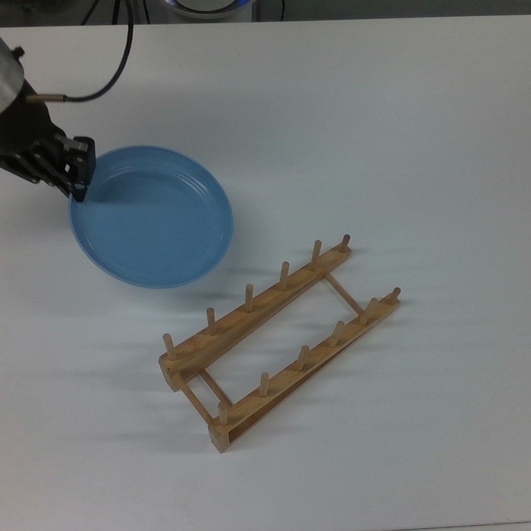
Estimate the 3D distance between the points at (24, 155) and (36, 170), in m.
0.024
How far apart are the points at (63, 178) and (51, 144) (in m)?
0.062
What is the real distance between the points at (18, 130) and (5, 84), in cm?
5.3
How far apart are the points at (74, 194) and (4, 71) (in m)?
0.197
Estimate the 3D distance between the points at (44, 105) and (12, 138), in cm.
5.2
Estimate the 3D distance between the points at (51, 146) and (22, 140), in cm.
3.6
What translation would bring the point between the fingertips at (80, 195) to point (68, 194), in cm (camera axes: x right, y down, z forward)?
-1.0, 0.1, -1.7
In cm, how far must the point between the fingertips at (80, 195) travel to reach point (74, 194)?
2.3
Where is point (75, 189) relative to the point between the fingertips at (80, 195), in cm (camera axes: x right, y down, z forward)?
0.1, -0.4, -2.7
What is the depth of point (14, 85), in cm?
61.4
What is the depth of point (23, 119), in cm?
64.3
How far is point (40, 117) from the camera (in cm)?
66.1
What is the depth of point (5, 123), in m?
0.632
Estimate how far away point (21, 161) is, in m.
0.711
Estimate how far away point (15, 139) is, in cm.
65.0
